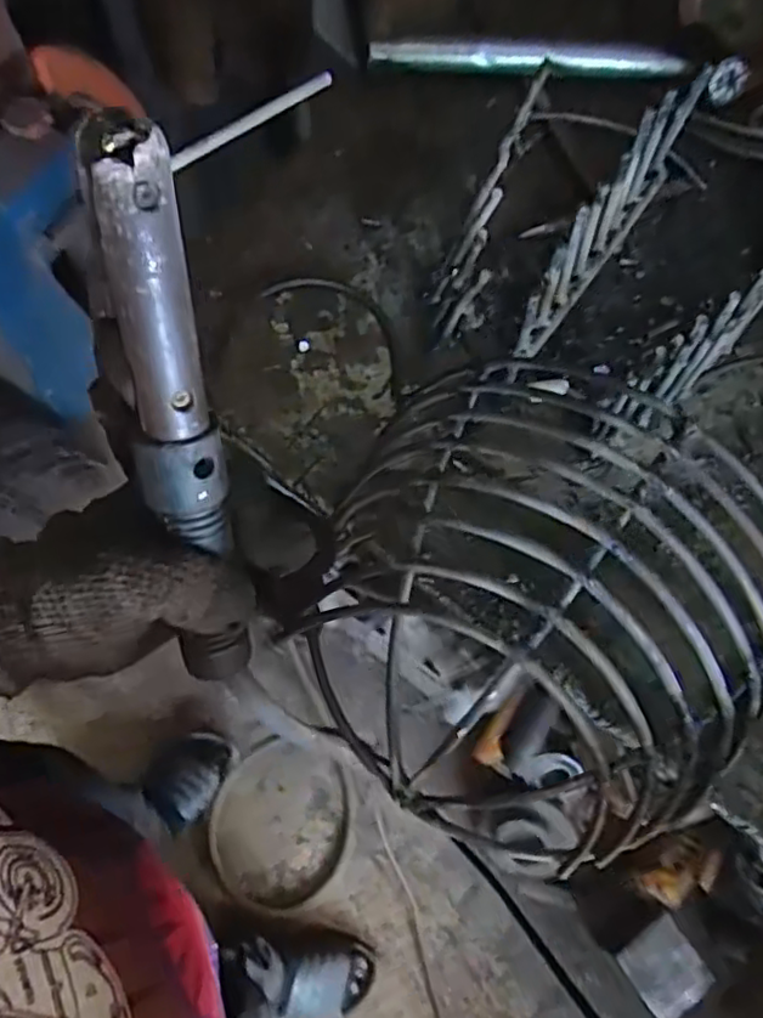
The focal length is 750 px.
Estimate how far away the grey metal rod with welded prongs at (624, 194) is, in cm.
38.2
